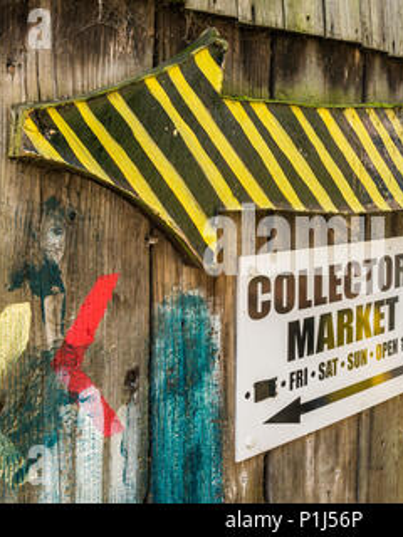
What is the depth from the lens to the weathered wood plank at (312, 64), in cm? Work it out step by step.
Edges: (272, 68), (362, 68)
Physical size parallel to the image plane ~ 28.9 cm
Apparent size = 362 - 272 = 90 px
Focal length ~ 810 px
Distance from the camera = focal length * physical size / apparent size = 810 * 28.9 / 90 = 260.1 cm
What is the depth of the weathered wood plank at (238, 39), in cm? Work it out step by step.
Edges: (155, 37), (271, 66)
Physical size parallel to the image plane ~ 33.7 cm
Apparent size = sqrt((271 - 155)**2 + (66 - 37)**2) = 120 px
Distance from the camera = focal length * physical size / apparent size = 810 * 33.7 / 120 = 227.5 cm
